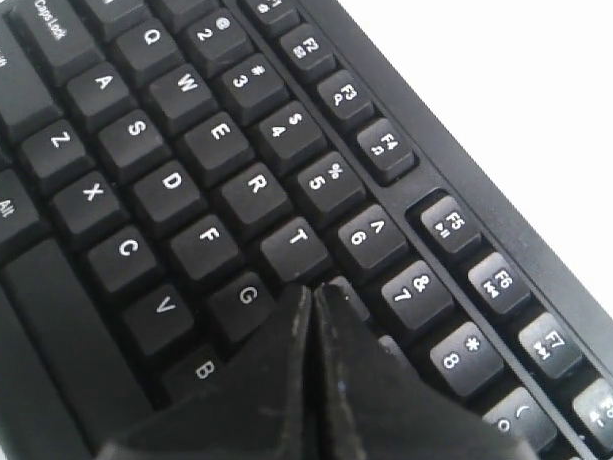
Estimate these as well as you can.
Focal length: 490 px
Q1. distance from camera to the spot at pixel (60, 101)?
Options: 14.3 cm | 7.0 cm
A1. 14.3 cm

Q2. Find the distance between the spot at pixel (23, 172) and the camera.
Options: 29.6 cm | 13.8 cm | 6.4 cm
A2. 13.8 cm

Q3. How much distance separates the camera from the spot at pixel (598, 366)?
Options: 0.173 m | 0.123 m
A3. 0.123 m

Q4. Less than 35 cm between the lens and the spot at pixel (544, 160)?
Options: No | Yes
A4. Yes

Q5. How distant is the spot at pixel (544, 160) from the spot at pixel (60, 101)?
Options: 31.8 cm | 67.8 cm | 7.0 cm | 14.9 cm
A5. 14.9 cm

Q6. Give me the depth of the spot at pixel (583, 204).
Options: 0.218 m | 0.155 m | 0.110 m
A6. 0.155 m

